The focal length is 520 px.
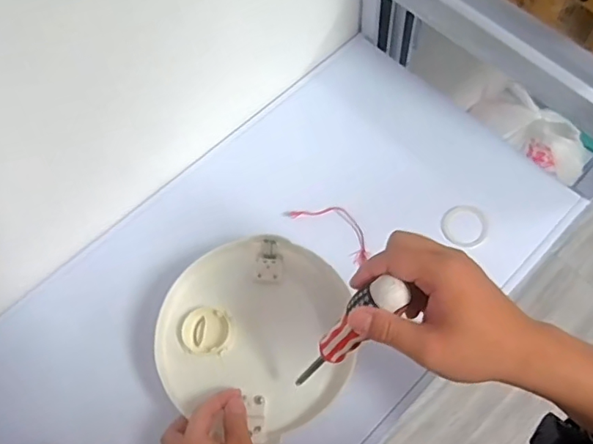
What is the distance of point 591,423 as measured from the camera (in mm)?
343

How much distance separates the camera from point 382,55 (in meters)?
0.775

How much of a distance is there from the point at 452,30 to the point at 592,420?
19.77 inches

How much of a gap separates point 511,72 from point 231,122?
0.377m

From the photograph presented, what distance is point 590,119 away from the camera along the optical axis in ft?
1.916

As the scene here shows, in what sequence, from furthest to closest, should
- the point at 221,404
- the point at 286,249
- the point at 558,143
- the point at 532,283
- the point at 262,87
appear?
the point at 532,283 > the point at 558,143 > the point at 262,87 > the point at 286,249 > the point at 221,404

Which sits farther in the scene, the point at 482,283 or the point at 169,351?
the point at 169,351

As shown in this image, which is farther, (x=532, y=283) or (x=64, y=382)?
(x=532, y=283)

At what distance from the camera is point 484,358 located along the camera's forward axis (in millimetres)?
338

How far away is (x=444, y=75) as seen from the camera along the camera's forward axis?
139.7 cm

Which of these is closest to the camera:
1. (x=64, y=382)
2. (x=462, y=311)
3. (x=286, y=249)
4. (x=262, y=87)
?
(x=462, y=311)

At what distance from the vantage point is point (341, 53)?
78.1 cm

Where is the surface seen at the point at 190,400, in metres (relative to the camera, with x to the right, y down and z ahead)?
(-0.105, 0.179, 0.531)

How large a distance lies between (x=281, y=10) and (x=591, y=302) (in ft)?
4.447

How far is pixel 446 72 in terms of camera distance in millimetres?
1386

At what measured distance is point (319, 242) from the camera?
651 mm

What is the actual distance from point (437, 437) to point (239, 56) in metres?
1.111

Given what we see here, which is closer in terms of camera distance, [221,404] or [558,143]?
[221,404]

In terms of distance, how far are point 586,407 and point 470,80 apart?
1.171 metres

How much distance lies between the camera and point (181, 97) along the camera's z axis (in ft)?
2.298

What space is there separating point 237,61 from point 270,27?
62mm

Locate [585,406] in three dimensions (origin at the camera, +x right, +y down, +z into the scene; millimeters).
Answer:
(194, 124, 335)

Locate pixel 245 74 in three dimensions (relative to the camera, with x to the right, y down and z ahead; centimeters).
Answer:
(-6.7, -20.0, 72.0)
